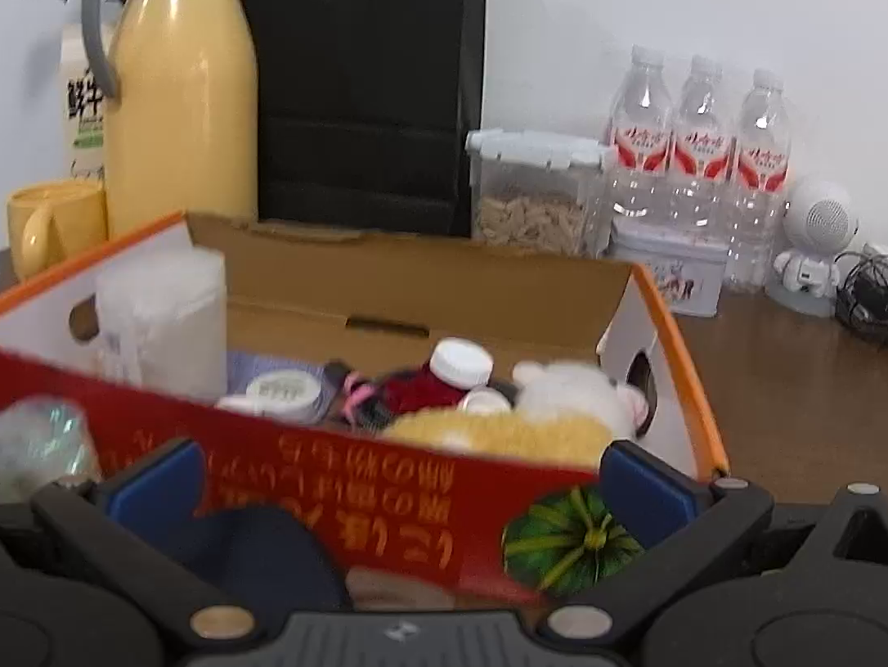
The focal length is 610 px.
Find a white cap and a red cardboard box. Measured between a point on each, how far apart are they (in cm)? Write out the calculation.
White cap: pixel (459, 361), depth ≈ 28.8 cm
Red cardboard box: pixel (373, 302), depth ≈ 42.2 cm
Gap in the image plane ≈ 5.5 cm
Depth gap = 42.2 - 28.8 = 13.4 cm
Total distance = √(gap in the image plane² + depth gap²) = √(5.5² + 13.4²) = 14.5 cm
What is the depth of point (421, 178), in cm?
53.9
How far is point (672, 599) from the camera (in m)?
0.060
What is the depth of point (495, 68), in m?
0.597
